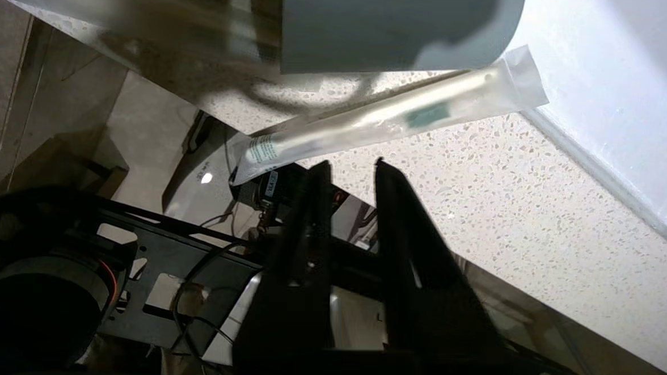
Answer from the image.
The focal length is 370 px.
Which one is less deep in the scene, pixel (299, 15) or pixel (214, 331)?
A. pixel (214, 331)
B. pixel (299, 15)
B
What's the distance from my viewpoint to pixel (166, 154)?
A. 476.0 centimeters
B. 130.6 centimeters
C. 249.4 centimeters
B
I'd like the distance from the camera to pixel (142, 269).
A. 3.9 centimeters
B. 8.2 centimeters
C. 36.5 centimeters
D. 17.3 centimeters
C
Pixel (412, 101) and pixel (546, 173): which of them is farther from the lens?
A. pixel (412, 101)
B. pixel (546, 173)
B
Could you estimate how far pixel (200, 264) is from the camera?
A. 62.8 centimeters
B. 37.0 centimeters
B
